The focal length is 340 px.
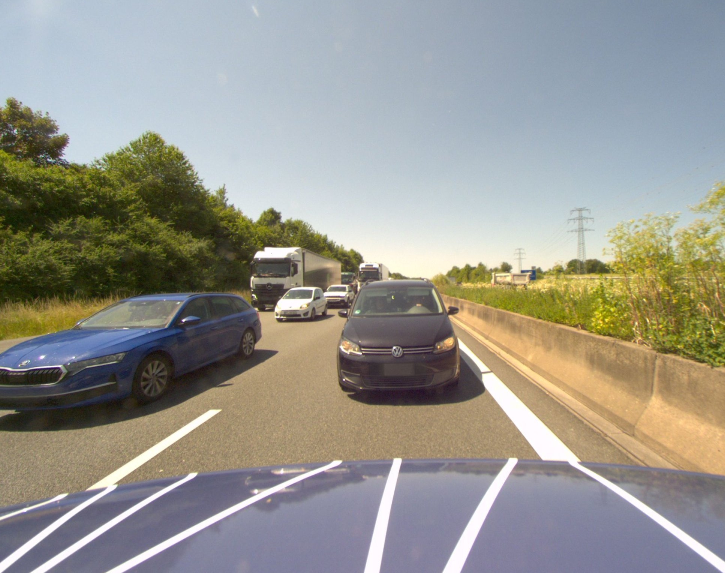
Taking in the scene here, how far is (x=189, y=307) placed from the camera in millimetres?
6218

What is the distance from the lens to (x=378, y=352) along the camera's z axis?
4.40m

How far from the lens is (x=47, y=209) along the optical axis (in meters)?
21.8

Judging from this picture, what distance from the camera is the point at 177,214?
1260 inches

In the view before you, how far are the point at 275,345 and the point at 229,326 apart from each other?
3.02 metres

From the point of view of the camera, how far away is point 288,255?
21097mm

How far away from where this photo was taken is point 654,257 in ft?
10.9

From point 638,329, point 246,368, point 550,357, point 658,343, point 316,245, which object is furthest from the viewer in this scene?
point 316,245

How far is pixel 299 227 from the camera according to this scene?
7623 centimetres

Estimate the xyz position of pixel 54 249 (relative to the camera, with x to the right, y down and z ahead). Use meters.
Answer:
(-15.59, -1.86, 19.35)

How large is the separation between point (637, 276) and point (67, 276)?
2370cm

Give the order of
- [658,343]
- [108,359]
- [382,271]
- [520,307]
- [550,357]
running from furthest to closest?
1. [382,271]
2. [520,307]
3. [550,357]
4. [108,359]
5. [658,343]

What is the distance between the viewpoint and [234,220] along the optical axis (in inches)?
1544

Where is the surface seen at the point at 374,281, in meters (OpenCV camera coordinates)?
(1.57, -0.57, 38.00)

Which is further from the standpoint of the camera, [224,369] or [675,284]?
[224,369]

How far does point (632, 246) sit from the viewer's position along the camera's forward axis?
11.9 feet

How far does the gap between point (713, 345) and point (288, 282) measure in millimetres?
19565

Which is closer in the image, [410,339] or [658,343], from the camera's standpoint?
[658,343]

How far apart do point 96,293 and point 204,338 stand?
18228mm

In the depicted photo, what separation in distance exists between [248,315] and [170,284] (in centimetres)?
2161

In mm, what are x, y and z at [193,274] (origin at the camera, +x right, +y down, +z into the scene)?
(-12612, -916, 27555)

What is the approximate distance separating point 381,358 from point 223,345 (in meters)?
3.79

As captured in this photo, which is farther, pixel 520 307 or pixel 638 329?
pixel 520 307
